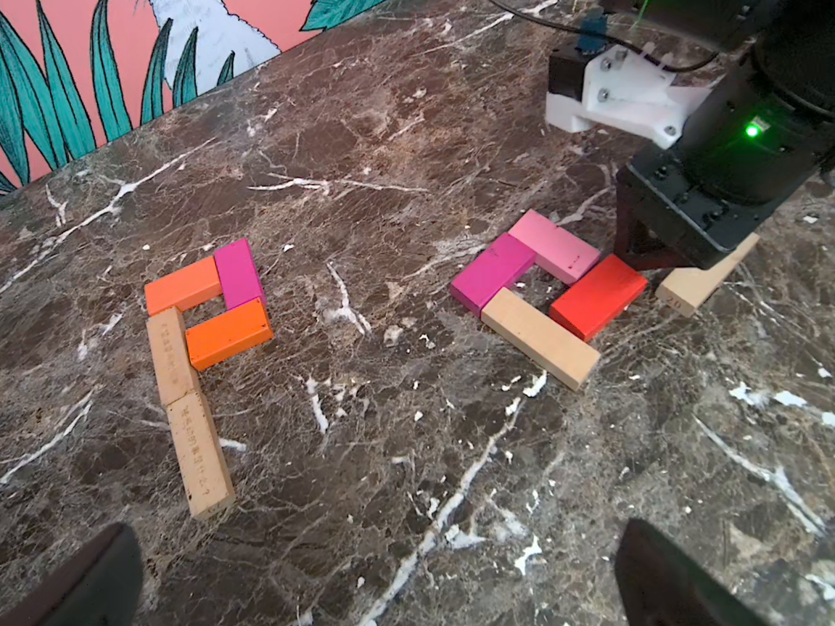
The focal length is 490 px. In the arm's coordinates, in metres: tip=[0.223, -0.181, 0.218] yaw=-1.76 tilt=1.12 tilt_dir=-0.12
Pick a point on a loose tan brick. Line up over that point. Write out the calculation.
Loose tan brick: at (688, 287)
Going straight down, the gripper lands at: (430, 621)
Error right in the picture: about 0.184 m
Error up in the picture: about 0.169 m
Picture right, in the arm's axes = (cos(yaw), sin(yaw)) = (cos(-1.76), sin(-1.76)) = (-0.188, -0.982)
Picture up, in the arm's axes = (-sin(yaw), cos(yaw)) = (0.982, -0.188)
Move = error right * picture right + error up * picture up = 0.184 * (-0.188, -0.982) + 0.169 * (0.982, -0.188) = (0.131, -0.212) m
New position = tip + move = (0.223, -0.181) + (0.131, -0.212) = (0.354, -0.393) m
Distance to move = sqrt(0.131^2 + (-0.212)^2) = 0.249 m
Lined up before the move (within 0.02 m)? 0.249 >= 0.02, so no
